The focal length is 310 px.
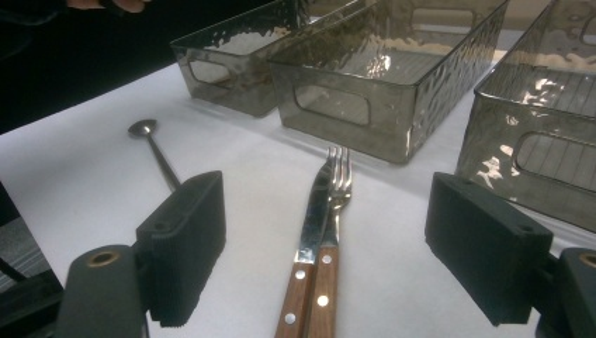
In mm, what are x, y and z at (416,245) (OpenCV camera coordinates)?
(82, 52, 208)

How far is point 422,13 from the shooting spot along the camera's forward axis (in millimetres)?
427

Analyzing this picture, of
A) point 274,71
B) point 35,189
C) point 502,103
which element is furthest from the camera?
point 35,189

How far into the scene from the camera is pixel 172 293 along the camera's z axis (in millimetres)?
67

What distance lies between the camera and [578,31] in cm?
33.2

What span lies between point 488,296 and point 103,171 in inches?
14.33

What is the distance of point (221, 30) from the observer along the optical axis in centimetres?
45.4

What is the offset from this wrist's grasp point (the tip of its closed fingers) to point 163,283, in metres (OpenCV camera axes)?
(-0.038, 0.016, -0.047)

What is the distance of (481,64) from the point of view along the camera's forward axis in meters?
0.354

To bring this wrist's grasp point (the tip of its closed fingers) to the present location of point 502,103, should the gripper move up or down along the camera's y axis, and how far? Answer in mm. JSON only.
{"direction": "up", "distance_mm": 48}

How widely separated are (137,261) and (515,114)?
20.8 centimetres

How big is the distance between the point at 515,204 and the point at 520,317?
0.177 meters

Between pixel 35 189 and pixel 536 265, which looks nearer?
pixel 536 265

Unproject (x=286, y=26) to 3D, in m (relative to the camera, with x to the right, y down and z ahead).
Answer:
(-0.020, -0.261, 0.552)

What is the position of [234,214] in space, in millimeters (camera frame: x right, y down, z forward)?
(-52, 37, 254)

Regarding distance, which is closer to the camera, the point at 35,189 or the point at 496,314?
the point at 496,314

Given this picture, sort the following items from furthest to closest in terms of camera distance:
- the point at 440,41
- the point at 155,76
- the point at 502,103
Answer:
the point at 155,76 > the point at 440,41 > the point at 502,103

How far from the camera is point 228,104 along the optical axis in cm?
39.4

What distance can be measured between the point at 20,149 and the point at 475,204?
511 millimetres

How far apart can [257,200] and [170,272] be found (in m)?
0.198

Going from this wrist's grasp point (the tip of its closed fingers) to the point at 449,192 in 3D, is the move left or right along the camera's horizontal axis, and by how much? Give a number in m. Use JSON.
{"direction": "right", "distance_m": 0.035}

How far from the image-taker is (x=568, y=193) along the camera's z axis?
18.5 centimetres

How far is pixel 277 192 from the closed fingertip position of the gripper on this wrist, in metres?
0.157

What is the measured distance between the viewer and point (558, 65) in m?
0.359

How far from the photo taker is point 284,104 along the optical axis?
32.2cm

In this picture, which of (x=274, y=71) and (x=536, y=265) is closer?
(x=536, y=265)

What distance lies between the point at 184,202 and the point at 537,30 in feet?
1.250
